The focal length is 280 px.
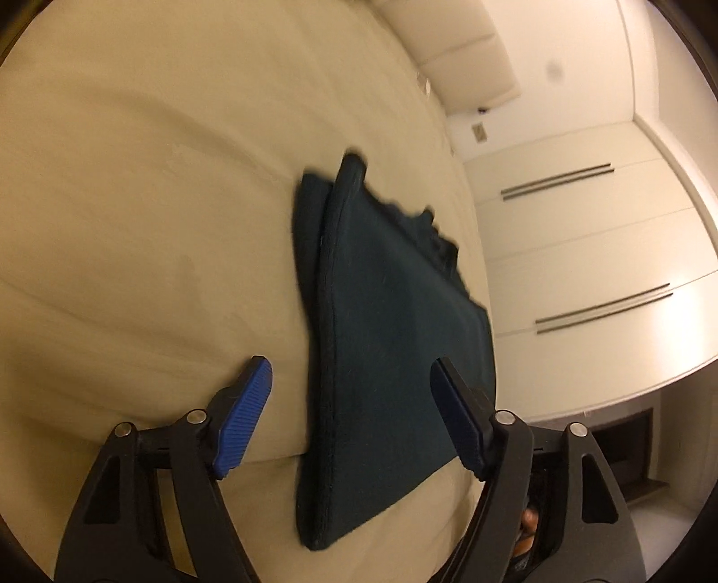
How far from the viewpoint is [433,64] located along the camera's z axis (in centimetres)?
110.6

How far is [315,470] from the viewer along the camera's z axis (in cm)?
13.9

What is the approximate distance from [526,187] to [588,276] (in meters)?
0.791

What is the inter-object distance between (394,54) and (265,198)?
1089 millimetres

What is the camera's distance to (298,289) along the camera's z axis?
174 mm

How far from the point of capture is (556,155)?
1530 millimetres

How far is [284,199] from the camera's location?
180 millimetres

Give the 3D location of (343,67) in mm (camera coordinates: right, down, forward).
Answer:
(-12, -357, 337)

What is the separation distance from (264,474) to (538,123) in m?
2.463

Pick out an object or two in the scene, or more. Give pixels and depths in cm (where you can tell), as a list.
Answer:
- beige bed (135, 180): 9.3 cm
- dark teal garment (395, 314)

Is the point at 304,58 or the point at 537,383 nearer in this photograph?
the point at 304,58

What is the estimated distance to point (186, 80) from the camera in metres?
0.118

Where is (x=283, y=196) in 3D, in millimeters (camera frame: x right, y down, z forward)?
(-46, -65, 179)

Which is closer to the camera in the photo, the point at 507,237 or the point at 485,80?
the point at 485,80

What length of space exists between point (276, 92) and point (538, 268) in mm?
1807

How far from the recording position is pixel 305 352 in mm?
165

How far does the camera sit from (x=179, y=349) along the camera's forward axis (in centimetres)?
10.3
